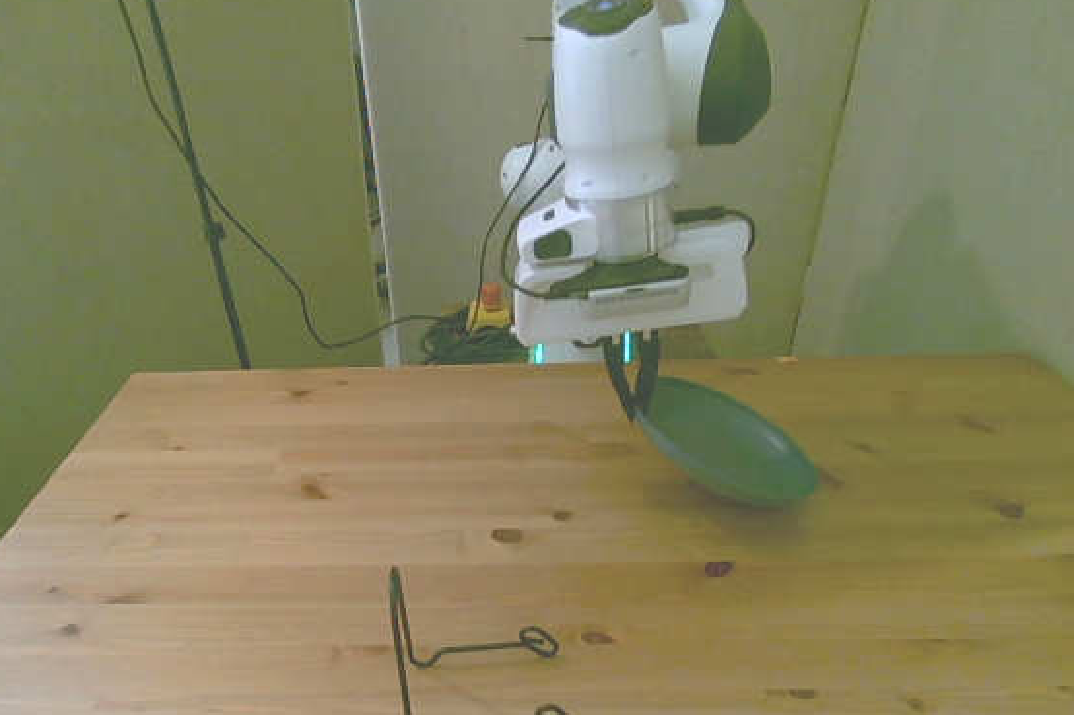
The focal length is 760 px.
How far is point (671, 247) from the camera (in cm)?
62.6
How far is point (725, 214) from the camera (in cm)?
62.2
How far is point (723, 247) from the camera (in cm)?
62.4
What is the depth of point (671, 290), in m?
0.645
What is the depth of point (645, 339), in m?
0.677
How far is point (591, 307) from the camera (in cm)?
65.5
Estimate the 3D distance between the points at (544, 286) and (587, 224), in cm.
7.0
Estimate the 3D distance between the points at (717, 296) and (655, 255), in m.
0.066
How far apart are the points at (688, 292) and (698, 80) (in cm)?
16.6
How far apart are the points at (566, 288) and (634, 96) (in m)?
0.163
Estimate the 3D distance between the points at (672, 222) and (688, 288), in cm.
6.1
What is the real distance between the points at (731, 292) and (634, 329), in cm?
8.5
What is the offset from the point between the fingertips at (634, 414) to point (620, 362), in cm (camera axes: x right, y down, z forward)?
-2.1, -4.7, -4.2
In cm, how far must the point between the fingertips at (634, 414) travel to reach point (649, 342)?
8.3
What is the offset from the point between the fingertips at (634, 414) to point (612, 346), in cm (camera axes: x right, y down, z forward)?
-3.0, -6.0, -5.0
